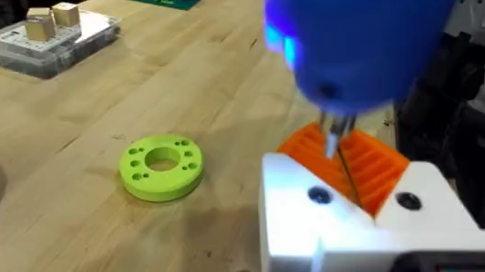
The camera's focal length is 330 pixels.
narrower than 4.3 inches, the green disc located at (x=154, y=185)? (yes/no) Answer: Yes
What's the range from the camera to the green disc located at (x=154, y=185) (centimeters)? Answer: 34.8 centimeters
